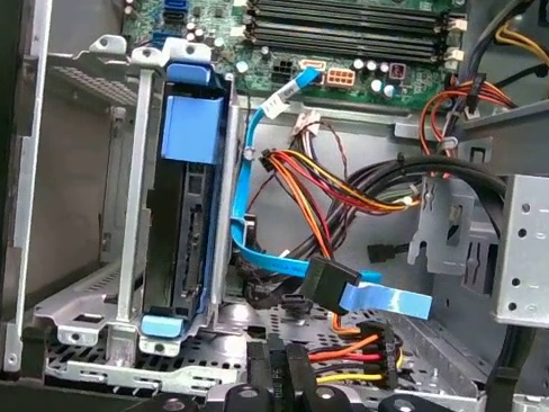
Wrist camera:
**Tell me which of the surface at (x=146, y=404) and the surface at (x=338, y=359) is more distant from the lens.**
the surface at (x=338, y=359)

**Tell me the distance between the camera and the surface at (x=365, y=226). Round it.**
about 34 centimetres

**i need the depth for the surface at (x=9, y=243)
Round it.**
about 17 centimetres

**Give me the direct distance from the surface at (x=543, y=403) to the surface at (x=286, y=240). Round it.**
about 19 centimetres

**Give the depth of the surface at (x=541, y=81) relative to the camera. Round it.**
about 33 centimetres

